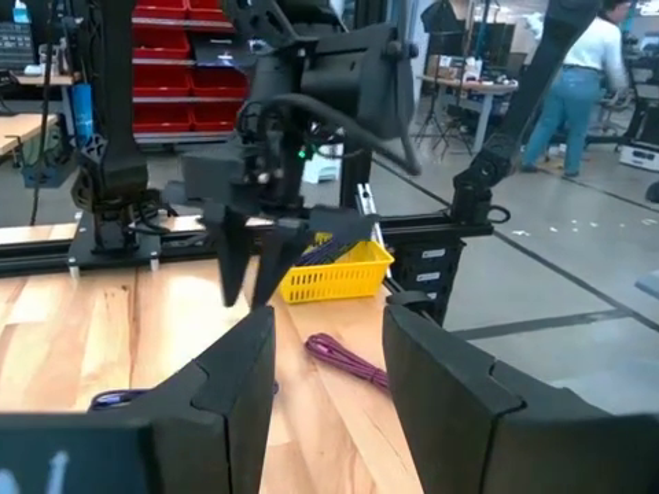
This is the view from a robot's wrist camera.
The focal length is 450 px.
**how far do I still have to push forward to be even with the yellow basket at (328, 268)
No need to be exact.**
41cm forward.

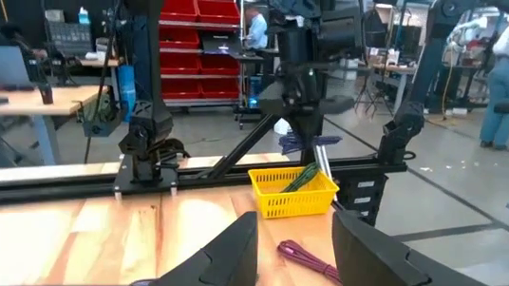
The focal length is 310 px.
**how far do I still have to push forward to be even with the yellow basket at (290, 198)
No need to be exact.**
41cm forward.

